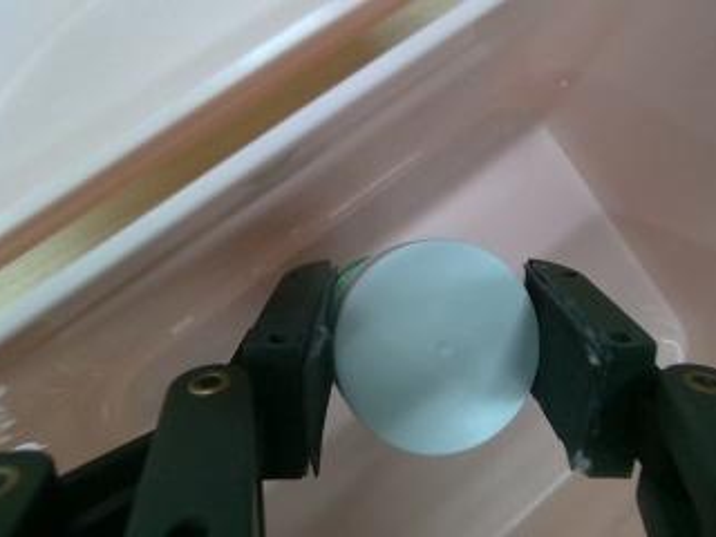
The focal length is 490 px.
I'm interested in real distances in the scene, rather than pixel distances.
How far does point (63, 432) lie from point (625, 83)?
22.9 cm

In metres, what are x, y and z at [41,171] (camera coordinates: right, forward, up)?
(-0.049, 0.077, 0.015)

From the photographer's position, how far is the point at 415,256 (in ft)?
0.252

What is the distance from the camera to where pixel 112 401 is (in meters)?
0.178

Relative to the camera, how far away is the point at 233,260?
0.183 metres

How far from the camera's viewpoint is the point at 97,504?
63 millimetres

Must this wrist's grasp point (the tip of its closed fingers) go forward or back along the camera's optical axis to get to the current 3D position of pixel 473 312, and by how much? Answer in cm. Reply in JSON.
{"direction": "back", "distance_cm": 3.6}

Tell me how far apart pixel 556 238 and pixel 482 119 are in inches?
2.31

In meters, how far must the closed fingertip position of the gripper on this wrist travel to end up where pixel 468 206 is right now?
0.094

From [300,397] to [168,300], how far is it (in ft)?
0.409

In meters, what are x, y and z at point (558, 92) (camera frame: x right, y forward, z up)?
(0.078, 0.185, 0.069)

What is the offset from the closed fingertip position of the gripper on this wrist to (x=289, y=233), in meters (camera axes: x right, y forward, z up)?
(-0.041, 0.073, 0.021)

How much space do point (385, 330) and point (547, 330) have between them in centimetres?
2.9

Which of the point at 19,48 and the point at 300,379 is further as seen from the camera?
the point at 19,48

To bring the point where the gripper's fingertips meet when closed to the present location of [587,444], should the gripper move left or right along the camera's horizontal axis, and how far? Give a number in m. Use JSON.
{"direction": "right", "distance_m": 0.019}

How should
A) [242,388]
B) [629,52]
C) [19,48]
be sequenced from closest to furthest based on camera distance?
[242,388] < [629,52] < [19,48]

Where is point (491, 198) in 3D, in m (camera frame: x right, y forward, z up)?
(0.055, 0.198, 0.029)

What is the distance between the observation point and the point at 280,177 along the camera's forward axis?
0.605 feet

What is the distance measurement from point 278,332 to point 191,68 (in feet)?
0.152

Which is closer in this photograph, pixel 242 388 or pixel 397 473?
pixel 242 388

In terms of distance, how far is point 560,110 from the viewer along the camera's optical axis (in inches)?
7.51

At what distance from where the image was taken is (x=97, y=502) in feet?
0.208

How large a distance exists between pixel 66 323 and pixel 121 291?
0.073ft

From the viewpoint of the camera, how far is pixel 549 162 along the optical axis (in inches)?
7.93

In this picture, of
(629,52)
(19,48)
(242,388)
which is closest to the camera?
(242,388)

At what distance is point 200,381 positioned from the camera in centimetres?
7.0

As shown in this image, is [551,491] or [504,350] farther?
[551,491]
